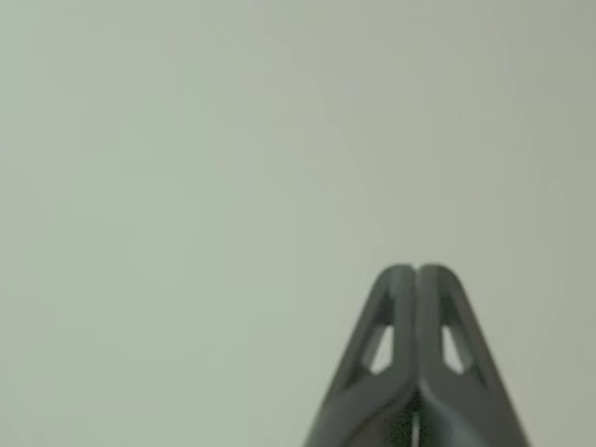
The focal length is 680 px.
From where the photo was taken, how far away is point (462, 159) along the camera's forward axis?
657 millimetres

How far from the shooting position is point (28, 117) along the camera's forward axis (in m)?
0.683

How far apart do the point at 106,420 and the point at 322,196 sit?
0.377m

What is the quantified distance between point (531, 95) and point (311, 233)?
0.854 ft

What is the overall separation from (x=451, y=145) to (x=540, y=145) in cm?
8.9

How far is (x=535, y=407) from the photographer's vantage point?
2.521 feet

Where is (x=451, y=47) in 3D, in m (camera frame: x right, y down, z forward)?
(0.141, -0.163, 0.616)

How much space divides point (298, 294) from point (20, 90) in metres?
0.325

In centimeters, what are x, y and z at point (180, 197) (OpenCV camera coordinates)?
(-11.4, -2.5, 70.3)

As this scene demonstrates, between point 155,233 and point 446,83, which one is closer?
point 446,83

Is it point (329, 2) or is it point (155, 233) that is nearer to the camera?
point (329, 2)

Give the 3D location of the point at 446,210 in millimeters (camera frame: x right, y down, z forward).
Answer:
(151, -14, 681)

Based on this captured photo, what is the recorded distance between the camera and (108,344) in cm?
78.0

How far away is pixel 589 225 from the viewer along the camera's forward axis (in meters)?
0.672

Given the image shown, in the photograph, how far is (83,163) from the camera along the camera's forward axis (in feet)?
2.283

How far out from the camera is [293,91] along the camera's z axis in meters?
0.649

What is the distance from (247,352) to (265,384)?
0.047m

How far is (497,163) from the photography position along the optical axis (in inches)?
25.82

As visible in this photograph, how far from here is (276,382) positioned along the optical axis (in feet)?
2.572

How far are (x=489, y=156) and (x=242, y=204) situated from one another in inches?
9.90
